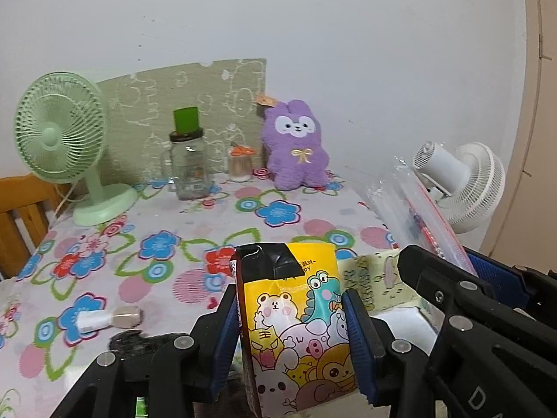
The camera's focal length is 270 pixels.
Starting at the purple plush rabbit in the picture, which direction, right or left, leads horizontally to the green lid? Answer: Left
Would an on-camera flash light the purple plush rabbit less strongly than the yellow cartoon-print packet at (299, 329)? Answer: Yes
If the camera pans steadily, which direction, right or left, makes the green lid drop out of view soonest? Answer: Right
Would a depth camera at this viewpoint give the green desk fan a greater depth reading than the purple plush rabbit? Answer: No
If the photo were mistakenly rotated 180 degrees and then flipped left-to-right, which side of centre would the green desk fan be on, left or right? Answer: Left
If this photo were printed across a two-page spread, which page would the green desk fan be on, left or right? Answer: Left
